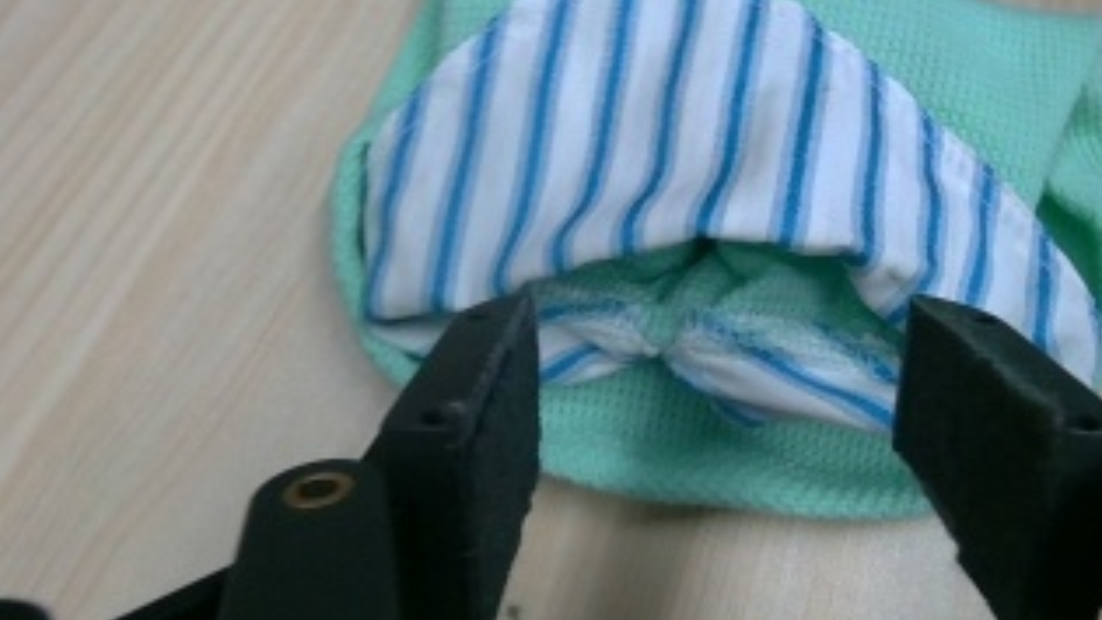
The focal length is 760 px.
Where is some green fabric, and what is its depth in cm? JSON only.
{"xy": [1002, 68], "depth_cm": 17.3}
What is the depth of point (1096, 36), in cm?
18.0
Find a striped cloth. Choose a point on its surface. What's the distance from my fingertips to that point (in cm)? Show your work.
Where the fingertips would meet: at (719, 355), depth ~ 11.4 cm
Striped cloth: at (655, 124), depth ~ 14.8 cm
Forward = object depth - fingertip depth = 14.8 - 11.4 = 3.4 cm
Right of the fingertips ~ -0.9 cm
Down from the fingertips ~ -4.3 cm
Total distance = sqrt(forward**2 + right**2 + down**2) = sqrt(3.4**2 + (-0.9)**2 + (-4.3)**2) = 5.6 cm
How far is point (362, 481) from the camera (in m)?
0.068
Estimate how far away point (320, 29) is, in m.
0.188
